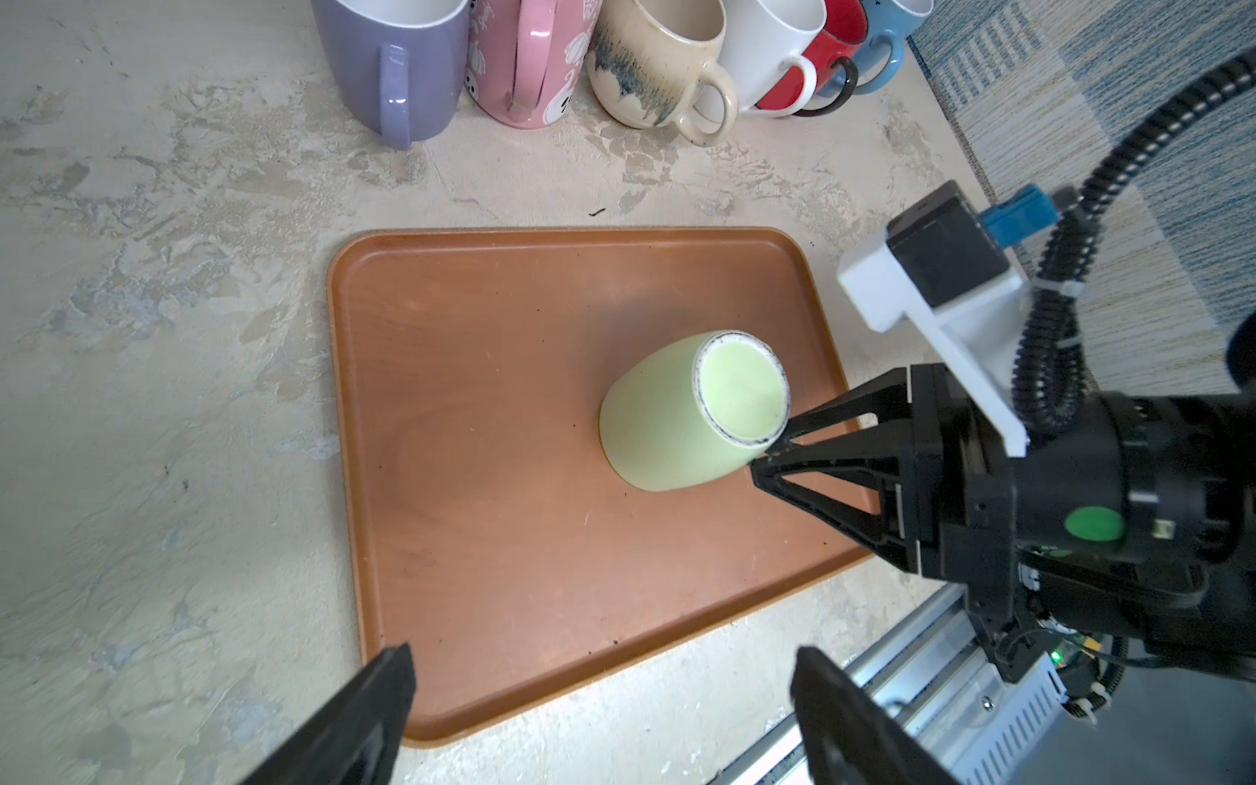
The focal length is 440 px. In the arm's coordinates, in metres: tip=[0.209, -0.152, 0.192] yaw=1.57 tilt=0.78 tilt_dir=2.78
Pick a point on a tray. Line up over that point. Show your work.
Tray: at (476, 543)
Going straight down, the gripper lands at: (498, 551)
Offset right in the image ≈ -0.012 m
Offset up in the image ≈ 0.004 m
Image right, in the arm's axes = (cos(yaw), sin(yaw)) = (cos(1.57), sin(1.57)) = (0.001, 1.000)
Image up, in the arm's axes = (-sin(yaw), cos(yaw)) = (-1.000, 0.001)
Move = offset right * image right + offset up * image up = -0.012 * (0.001, 1.000) + 0.004 * (-1.000, 0.001) = (-0.004, -0.012) m
New position = tip + move = (0.209, -0.152) + (-0.004, -0.012) = (0.205, -0.164) m
Distance to move = sqrt((-0.004)^2 + (-0.012)^2) = 0.013 m
Already lined up (within 0.02 m)? 0.013 < 0.02, so yes
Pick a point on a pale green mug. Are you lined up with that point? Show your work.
Pale green mug: at (679, 414)
Going straight down, the gripper lands at: (498, 551)
Offset right in the image ≈ 0.077 m
Offset up in the image ≈ 0.065 m
Image right, in the arm's axes = (cos(yaw), sin(yaw)) = (cos(1.57), sin(1.57)) = (0.001, 1.000)
Image up, in the arm's axes = (-sin(yaw), cos(yaw)) = (-1.000, 0.001)
Move = offset right * image right + offset up * image up = 0.077 * (0.001, 1.000) + 0.065 * (-1.000, 0.001) = (-0.065, 0.077) m
New position = tip + move = (0.209, -0.152) + (-0.065, 0.077) = (0.144, -0.075) m
Distance to move = sqrt((-0.065)^2 + 0.077^2) = 0.101 m
Lined up (within 0.02 m)? 0.101 >= 0.02, so no
